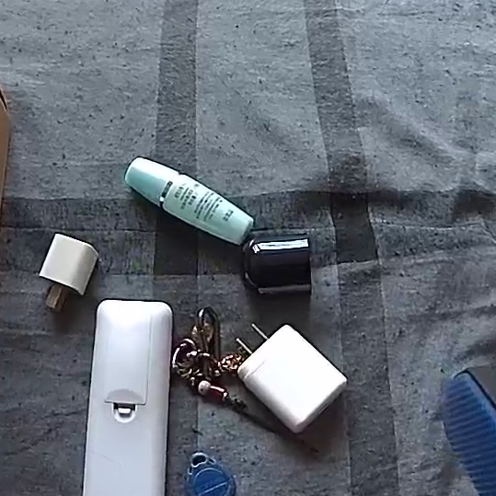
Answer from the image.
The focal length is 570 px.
Question: Give me the width of the black cap, please.
Answer: roughly 0.040 meters

Question: How far from the camera would you say the white remote is?
Answer: roughly 0.327 meters

Question: Calculate the distance from the white remote at (132,332) to the small white plug at (71,261).
Answer: roughly 0.057 meters

